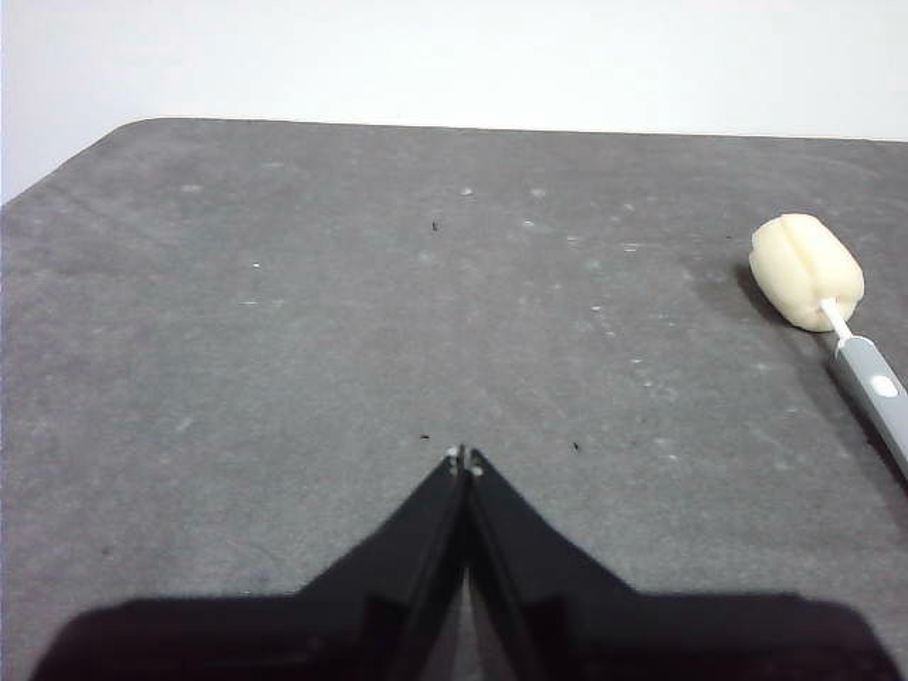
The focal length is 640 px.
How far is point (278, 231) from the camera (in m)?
0.49
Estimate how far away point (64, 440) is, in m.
0.30
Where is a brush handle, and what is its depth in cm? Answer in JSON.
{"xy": [861, 365], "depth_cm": 34.0}
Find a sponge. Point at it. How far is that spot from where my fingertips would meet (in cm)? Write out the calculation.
Where the fingertips would meet: at (469, 496), depth ≈ 12.3 cm
Sponge: at (802, 266), depth ≈ 39.3 cm
Ahead = object depth - fingertip depth = 39.3 - 12.3 = 27.0 cm
Right of the fingertips ≈ 20.4 cm
Down from the fingertips ≈ -7.5 cm
Straight-line distance = sqrt(ahead^2 + right^2 + down^2) = sqrt(27.0^2 + 20.4^2 + (-7.5)^2) = 34.7 cm
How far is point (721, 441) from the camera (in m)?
0.31
